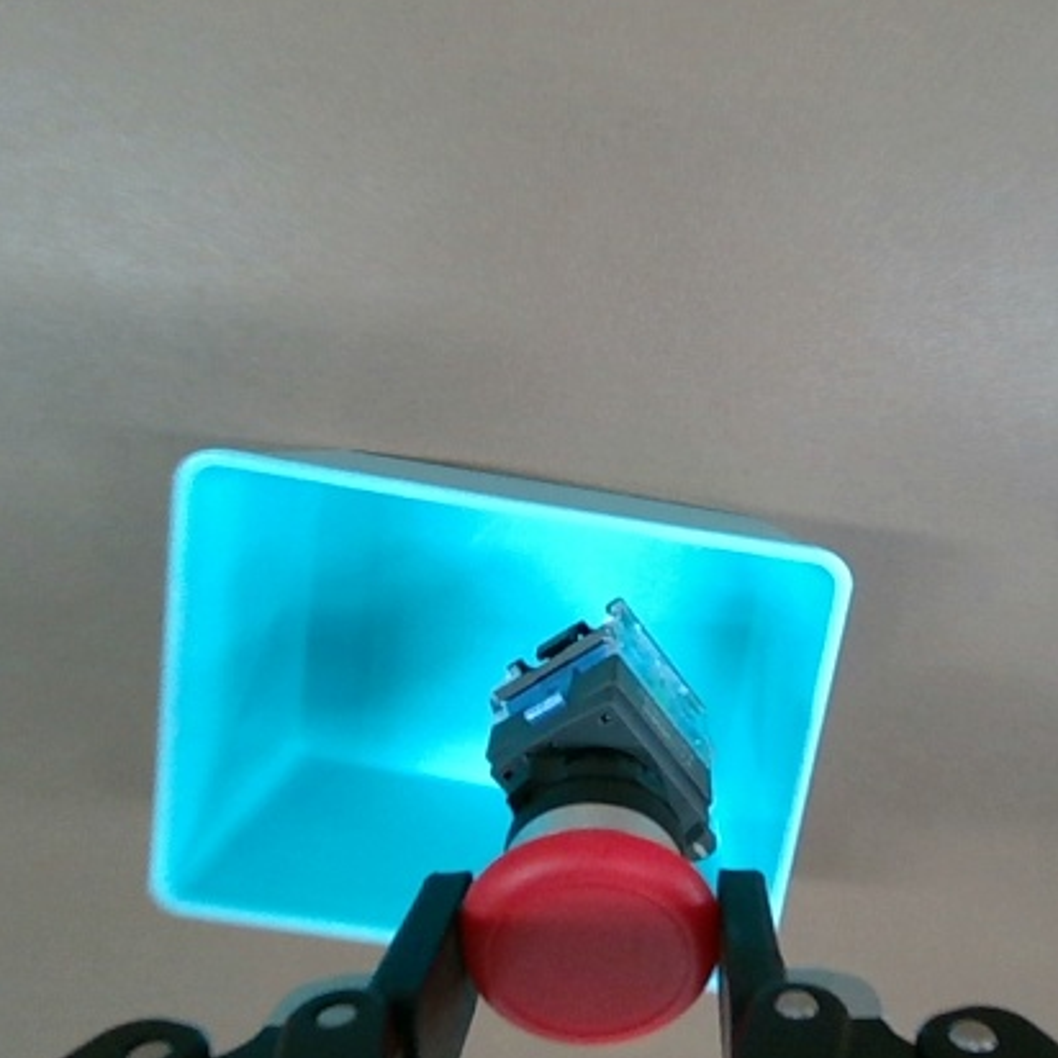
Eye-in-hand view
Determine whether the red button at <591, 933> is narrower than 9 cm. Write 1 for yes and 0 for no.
1

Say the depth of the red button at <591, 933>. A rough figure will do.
14 cm.

